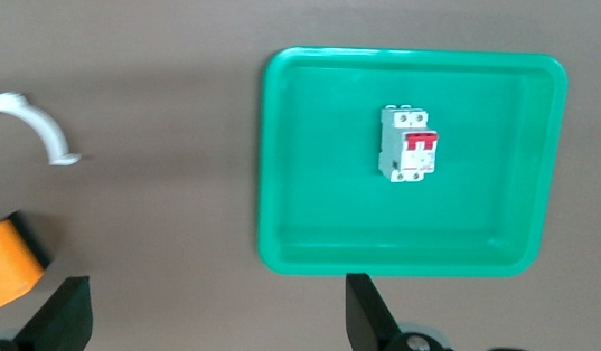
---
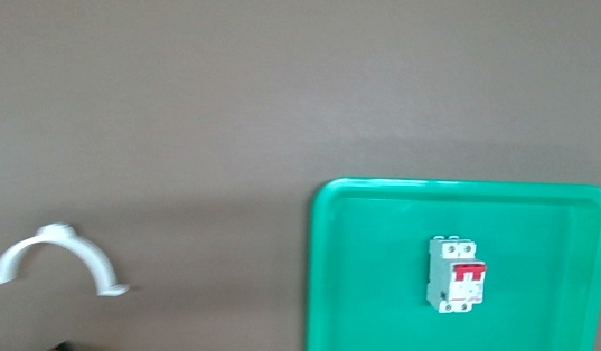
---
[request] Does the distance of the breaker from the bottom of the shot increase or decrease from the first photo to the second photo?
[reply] decrease
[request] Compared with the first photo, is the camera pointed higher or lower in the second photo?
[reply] higher
